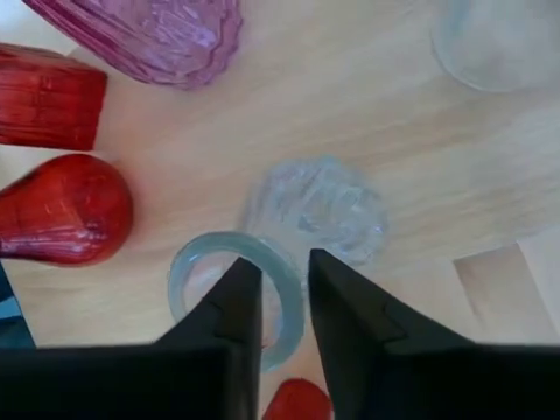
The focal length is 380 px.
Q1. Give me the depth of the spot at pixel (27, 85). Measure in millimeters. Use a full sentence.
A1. The spot at pixel (27, 85) has a depth from the camera of 188 millimeters.

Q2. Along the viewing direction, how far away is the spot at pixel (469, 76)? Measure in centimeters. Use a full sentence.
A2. Measured from the camera, the spot at pixel (469, 76) is 17.5 centimeters away.

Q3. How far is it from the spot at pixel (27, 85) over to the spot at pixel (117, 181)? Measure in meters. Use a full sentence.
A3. In the real scene, the spot at pixel (27, 85) and the spot at pixel (117, 181) are separated by 0.069 meters, point to point.

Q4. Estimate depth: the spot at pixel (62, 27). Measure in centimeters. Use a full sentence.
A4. In this image, the depth of the spot at pixel (62, 27) is roughly 14.2 centimeters.

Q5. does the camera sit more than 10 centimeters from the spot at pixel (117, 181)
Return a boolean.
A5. true

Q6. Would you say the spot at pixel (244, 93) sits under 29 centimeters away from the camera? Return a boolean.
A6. true

